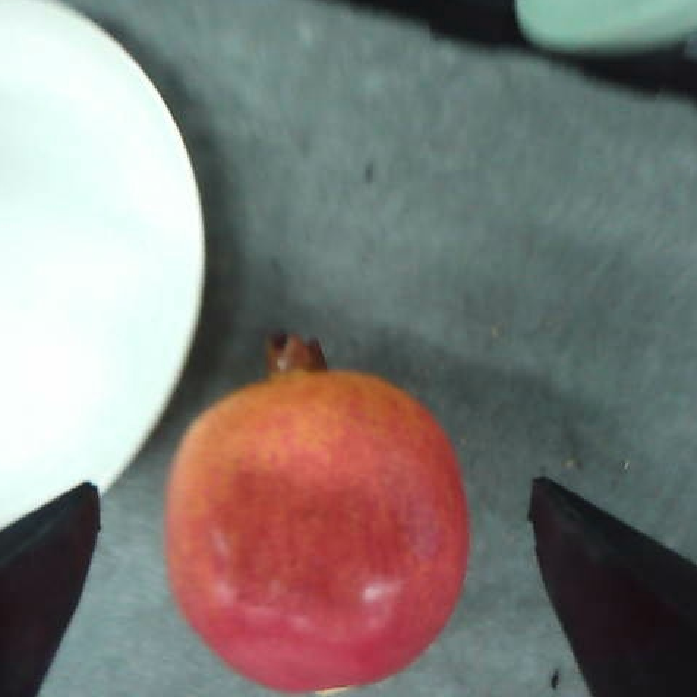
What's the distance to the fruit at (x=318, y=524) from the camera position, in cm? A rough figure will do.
14
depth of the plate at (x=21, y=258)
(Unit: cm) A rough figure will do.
23
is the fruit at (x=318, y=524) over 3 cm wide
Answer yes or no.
Yes
